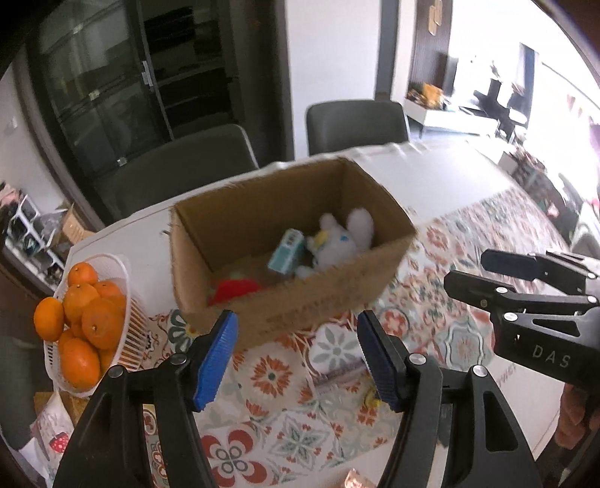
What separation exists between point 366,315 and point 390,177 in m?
0.488

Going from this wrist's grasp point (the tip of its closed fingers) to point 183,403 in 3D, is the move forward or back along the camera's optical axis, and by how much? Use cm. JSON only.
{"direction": "back", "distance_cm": 7.5}

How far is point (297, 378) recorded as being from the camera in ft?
0.877

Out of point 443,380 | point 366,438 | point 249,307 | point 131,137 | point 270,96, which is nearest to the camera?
point 443,380

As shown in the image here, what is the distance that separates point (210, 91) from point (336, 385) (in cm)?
320.1

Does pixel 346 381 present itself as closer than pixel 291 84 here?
Yes

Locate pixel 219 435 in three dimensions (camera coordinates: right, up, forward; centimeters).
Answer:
(-10.1, -23.5, 22.0)

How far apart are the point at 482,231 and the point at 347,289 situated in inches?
16.11

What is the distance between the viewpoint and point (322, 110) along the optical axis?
0.543 metres

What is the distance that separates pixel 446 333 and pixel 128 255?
2.000 ft

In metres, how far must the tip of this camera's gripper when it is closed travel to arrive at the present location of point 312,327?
0.190

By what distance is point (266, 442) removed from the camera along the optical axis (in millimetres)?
218

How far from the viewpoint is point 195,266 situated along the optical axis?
26.5 centimetres

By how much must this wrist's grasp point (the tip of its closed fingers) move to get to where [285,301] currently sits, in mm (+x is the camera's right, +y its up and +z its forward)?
(-10, -6, 71)

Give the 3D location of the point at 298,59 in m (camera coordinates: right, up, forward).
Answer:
(0.006, 1.064, 0.923)

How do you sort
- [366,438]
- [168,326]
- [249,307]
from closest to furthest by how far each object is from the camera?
[249,307]
[366,438]
[168,326]

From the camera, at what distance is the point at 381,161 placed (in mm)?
541

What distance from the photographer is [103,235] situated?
1.437ft

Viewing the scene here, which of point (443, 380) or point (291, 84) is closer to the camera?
point (443, 380)

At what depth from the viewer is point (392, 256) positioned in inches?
8.35

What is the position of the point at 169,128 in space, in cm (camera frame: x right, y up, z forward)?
(-76.2, 75.4, 106.8)

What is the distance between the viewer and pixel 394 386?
0.214ft

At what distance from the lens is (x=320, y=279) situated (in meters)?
0.190

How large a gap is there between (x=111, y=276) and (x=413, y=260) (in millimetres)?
552

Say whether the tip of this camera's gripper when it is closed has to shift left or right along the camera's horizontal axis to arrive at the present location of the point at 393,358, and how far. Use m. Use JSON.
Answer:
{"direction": "right", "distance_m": 0.037}

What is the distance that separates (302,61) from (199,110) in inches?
82.91

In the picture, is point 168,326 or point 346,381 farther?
point 168,326
